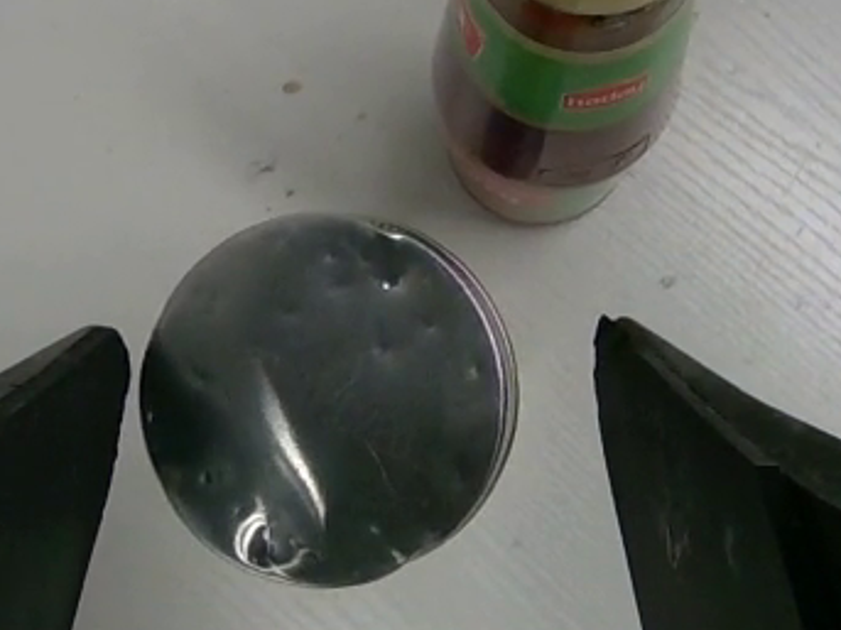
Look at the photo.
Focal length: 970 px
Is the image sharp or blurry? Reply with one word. Blurry
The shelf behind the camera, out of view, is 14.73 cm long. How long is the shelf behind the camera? 14.73 cm
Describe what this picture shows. A round, shiny metallic lid or tin seen from above sits between two dark gripper fingers on a pale surface, with a glass jar with a green label behind it.
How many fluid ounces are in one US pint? 16 US fluid ounces
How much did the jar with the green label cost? I can't tell its price from the photo.
lateral offset of the point seen at (329,398) from the gripper fingers? Measure in cm. Format: JSON Use signs: + is right. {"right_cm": -0.4}
